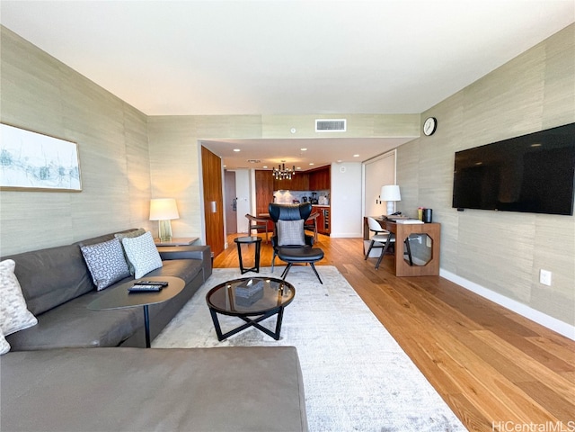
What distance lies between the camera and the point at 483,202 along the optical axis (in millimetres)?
2639

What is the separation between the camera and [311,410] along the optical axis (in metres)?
1.26

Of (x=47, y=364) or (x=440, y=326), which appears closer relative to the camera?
(x=47, y=364)

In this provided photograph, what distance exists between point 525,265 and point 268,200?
6.46 metres

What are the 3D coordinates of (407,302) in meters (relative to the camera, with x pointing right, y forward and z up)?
(1.32, 2.56, -0.96)

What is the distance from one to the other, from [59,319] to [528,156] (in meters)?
3.94

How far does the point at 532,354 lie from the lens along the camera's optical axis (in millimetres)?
1718

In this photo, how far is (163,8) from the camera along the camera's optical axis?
1.61m

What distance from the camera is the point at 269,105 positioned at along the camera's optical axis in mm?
3355

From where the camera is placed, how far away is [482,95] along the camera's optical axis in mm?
2641

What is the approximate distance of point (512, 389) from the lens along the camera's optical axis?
4.64ft

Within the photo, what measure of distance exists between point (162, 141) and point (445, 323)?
440 cm

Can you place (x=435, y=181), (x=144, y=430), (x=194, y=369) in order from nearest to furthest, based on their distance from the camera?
(x=144, y=430) < (x=194, y=369) < (x=435, y=181)

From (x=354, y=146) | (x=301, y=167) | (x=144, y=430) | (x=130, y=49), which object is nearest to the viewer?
(x=144, y=430)

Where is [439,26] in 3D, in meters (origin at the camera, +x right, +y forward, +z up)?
(1.19, 1.81, 1.47)

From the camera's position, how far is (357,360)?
5.45 feet

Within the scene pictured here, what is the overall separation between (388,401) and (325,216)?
19.0 feet

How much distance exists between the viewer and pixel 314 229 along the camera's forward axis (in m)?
5.54

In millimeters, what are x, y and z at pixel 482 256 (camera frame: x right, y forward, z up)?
(2280, 2707, -467)

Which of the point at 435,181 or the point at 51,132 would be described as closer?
the point at 51,132

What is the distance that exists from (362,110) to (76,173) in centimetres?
369

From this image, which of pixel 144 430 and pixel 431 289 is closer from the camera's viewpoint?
pixel 144 430

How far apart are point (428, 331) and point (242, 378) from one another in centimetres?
178
